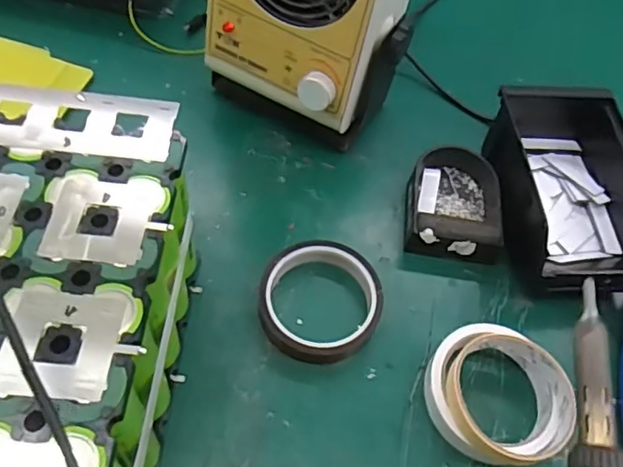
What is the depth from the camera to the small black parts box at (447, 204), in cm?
50.3
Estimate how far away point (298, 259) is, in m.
0.430
